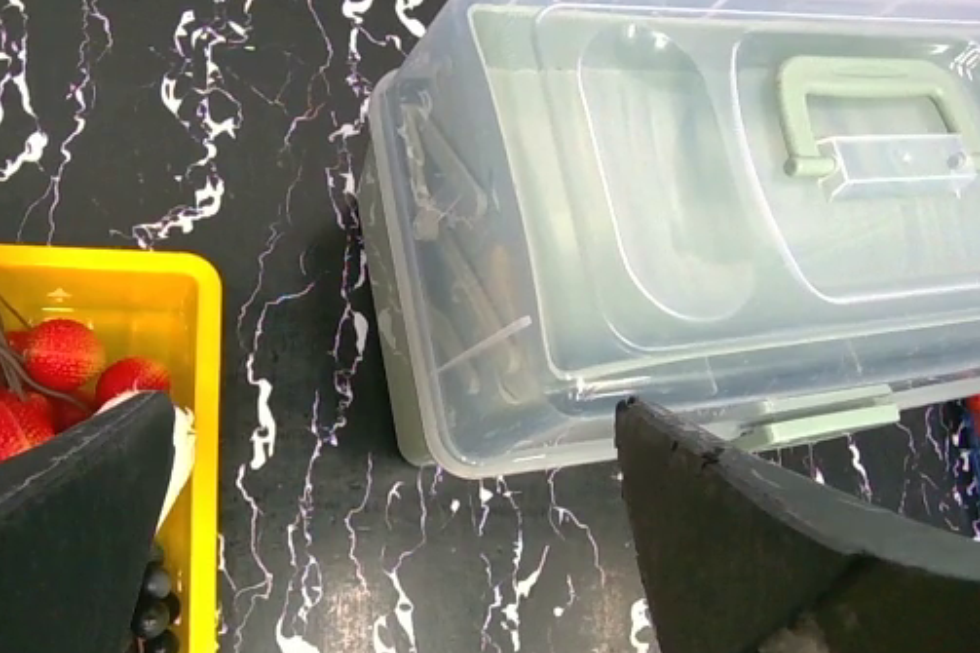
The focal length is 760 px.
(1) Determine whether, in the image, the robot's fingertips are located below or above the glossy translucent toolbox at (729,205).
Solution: The robot's fingertips appear below the glossy translucent toolbox at (729,205) in the image.
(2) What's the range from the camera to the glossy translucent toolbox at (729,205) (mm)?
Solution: Estimated at 331 millimetres.
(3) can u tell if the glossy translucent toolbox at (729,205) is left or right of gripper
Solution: The answer is right.
